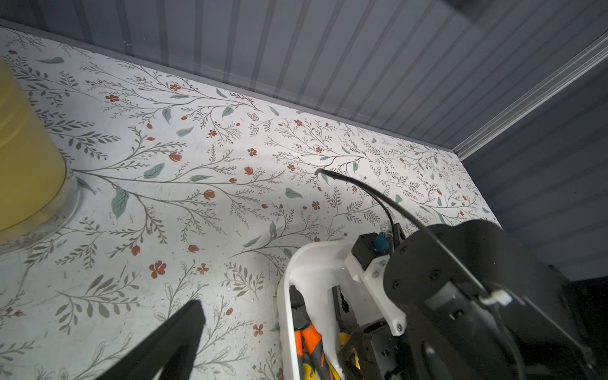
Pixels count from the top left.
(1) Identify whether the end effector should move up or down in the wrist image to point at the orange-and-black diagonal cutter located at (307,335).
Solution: The gripper should go down.
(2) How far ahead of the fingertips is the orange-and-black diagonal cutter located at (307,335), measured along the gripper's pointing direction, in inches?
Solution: The orange-and-black diagonal cutter located at (307,335) is 3.0 inches ahead.
